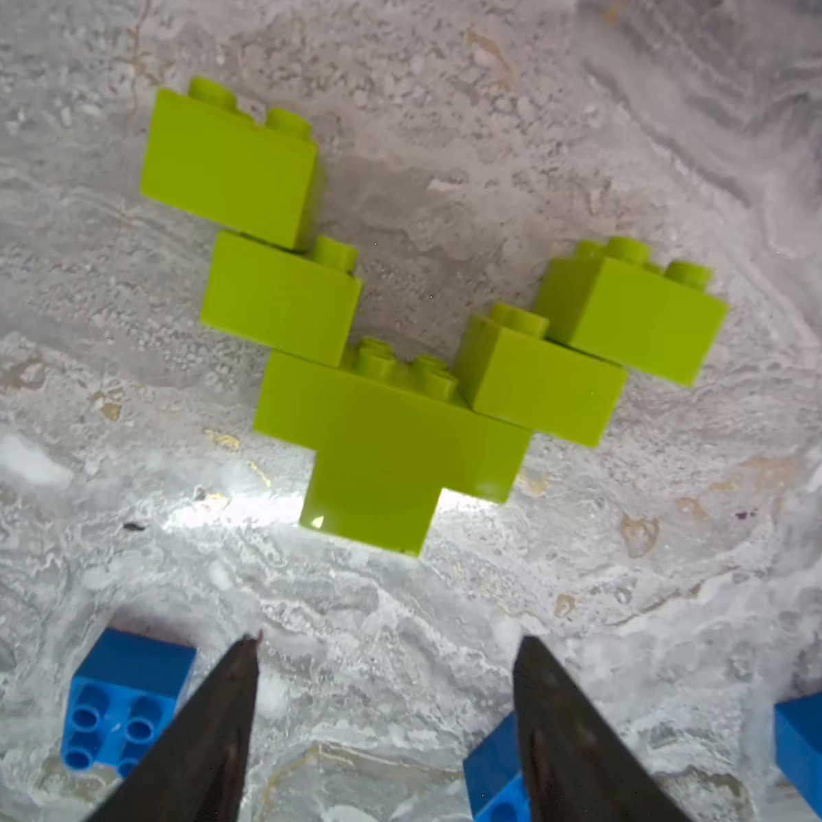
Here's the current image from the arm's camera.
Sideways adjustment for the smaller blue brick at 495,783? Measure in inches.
Probably 1.6 inches to the right.
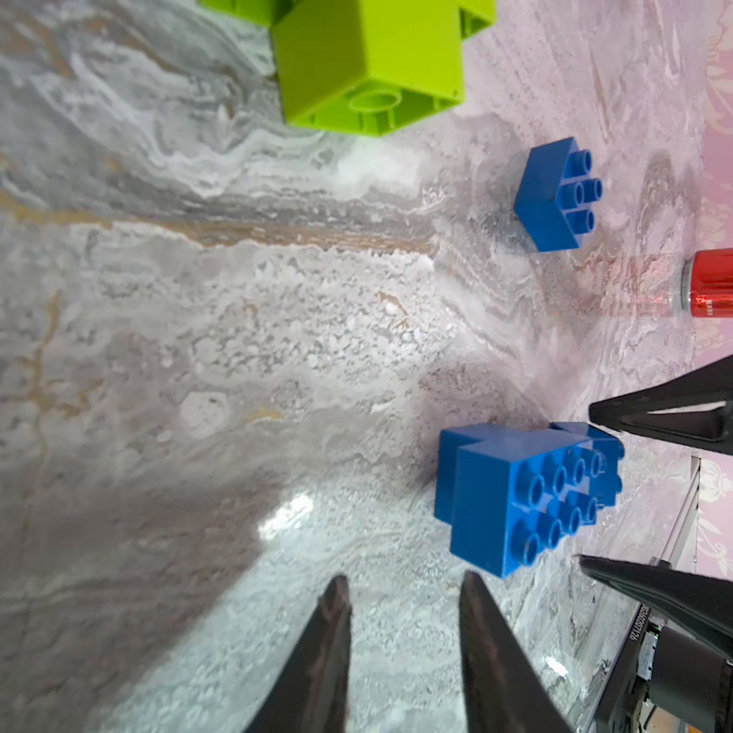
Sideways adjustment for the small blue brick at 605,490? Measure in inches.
Probably 3.2 inches to the right.
